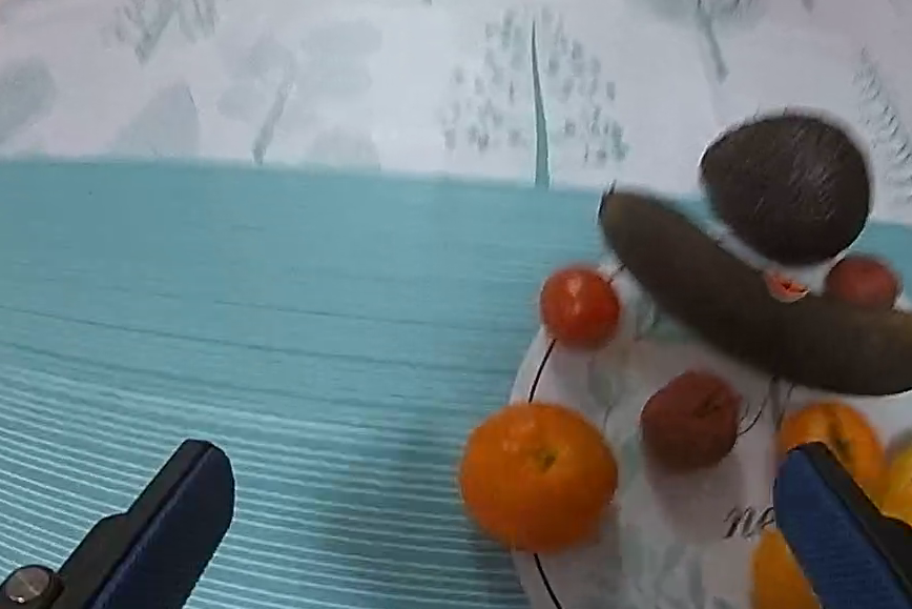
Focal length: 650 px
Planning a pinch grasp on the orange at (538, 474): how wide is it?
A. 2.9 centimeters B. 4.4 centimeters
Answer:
B
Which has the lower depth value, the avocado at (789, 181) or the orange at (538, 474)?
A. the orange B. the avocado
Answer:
A
